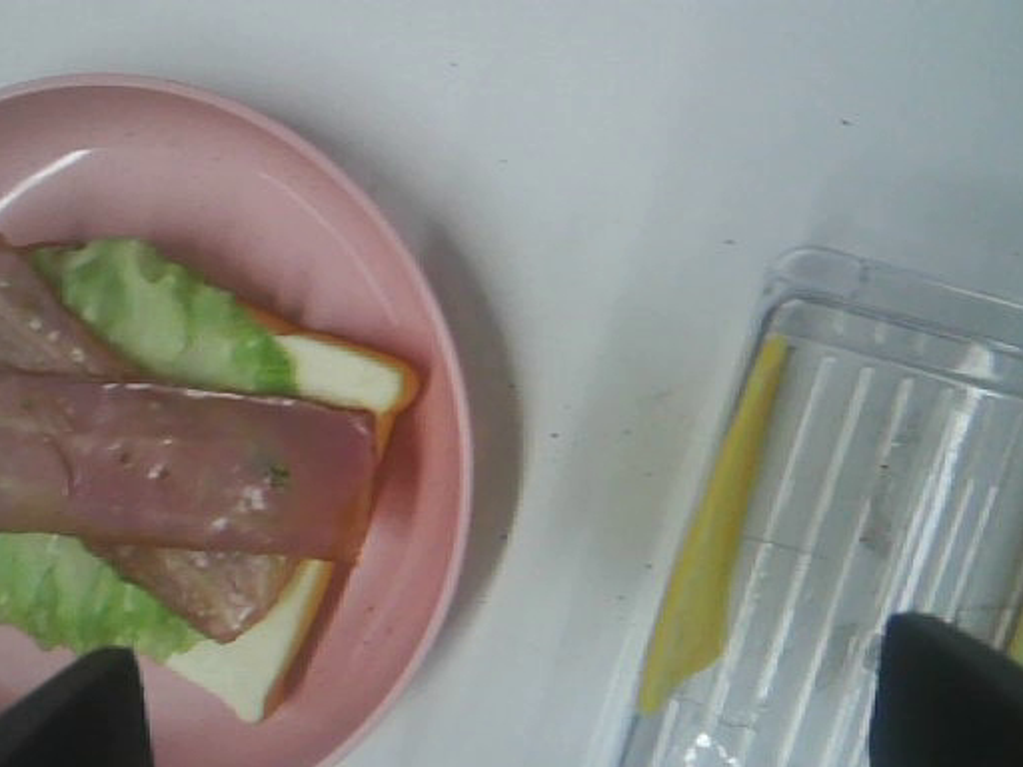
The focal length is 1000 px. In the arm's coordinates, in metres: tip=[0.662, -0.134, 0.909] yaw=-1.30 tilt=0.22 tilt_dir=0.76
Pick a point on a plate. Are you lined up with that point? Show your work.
Plate: at (62, 158)
Going straight down, the gripper lands at: (538, 447)
Offset right in the picture ≈ -0.140 m
Offset up in the picture ≈ 0.080 m
Picture right, in the arm's axes = (cos(yaw), sin(yaw)) = (cos(-1.30), sin(-1.30)) = (0.267, -0.964)
Picture up, in the arm's axes = (-sin(yaw), cos(yaw)) = (0.964, 0.267)
Move = offset right * picture right + offset up * picture up = -0.140 * (0.267, -0.964) + 0.080 * (0.964, 0.267) = (0.040, 0.156) m
Goal = tip + move = (0.662, -0.134) + (0.040, 0.156) = (0.702, 0.022) m
Distance to move = sqrt(0.040^2 + 0.156^2) = 0.161 m
Lined up (within 0.02 m)? 0.161 >= 0.02, so no
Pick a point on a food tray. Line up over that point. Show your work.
Food tray: at (938, 410)
Going straight down, the gripper lands at: (538, 447)
Offset right in the picture ≈ 0.110 m
Offset up in the picture ≈ 0.014 m
Picture right, in the arm's axes = (cos(yaw), sin(yaw)) = (cos(-1.30), sin(-1.30)) = (0.267, -0.964)
Picture up, in the arm's axes = (-sin(yaw), cos(yaw)) = (0.964, 0.267)
Move = offset right * picture right + offset up * picture up = 0.110 * (0.267, -0.964) + 0.014 * (0.964, 0.267) = (0.043, -0.102) m
Goal = tip + move = (0.662, -0.134) + (0.043, -0.102) = (0.705, -0.236) m
Distance to move = sqrt(0.043^2 + (-0.102)^2) = 0.111 m
Lined up before moving (within 0.02 m)? 0.111 >= 0.02, so no
